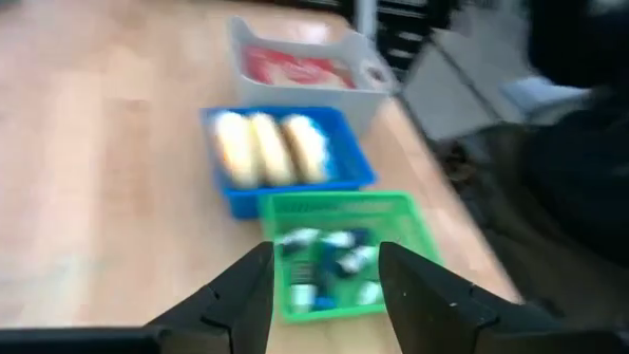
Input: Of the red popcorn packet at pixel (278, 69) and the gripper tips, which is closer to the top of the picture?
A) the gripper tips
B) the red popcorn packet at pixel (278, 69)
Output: B
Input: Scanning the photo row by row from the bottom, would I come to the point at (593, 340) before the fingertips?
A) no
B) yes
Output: B
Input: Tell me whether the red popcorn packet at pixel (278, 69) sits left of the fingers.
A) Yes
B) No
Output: A
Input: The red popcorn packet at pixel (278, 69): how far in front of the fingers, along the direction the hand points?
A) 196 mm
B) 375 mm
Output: B
